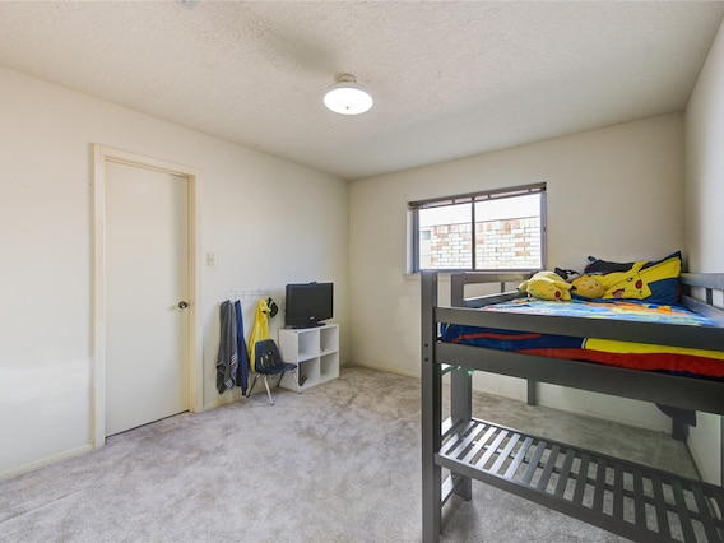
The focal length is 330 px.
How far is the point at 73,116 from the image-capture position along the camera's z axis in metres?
2.21

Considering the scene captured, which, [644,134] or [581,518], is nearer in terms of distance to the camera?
[581,518]

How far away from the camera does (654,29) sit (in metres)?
1.50

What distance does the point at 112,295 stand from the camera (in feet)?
8.05

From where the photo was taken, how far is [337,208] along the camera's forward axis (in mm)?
4113

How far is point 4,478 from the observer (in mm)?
1935

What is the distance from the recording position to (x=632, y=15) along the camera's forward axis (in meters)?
1.42

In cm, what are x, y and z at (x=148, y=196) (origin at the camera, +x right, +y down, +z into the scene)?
(-165, -58, 264)

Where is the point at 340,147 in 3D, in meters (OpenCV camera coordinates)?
(-0.19, -1.17, 3.10)

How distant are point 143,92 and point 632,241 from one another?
3.61 metres

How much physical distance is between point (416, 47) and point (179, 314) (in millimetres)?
2613

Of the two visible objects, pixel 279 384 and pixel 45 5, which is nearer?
pixel 45 5

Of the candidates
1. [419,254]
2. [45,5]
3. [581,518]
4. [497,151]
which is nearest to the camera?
[581,518]

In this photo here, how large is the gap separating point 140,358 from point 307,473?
1619 millimetres

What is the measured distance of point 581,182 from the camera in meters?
2.64

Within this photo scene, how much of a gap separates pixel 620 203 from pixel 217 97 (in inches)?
120

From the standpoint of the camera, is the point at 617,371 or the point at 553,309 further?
the point at 553,309

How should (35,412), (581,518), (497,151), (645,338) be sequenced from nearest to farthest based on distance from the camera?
(645,338) → (581,518) → (35,412) → (497,151)

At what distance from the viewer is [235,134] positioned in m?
2.87

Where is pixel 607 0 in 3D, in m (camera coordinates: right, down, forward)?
(1.04, -1.15, 1.35)

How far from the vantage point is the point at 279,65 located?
74.1 inches

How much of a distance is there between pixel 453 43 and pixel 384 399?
268 centimetres

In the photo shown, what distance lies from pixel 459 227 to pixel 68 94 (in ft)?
10.6
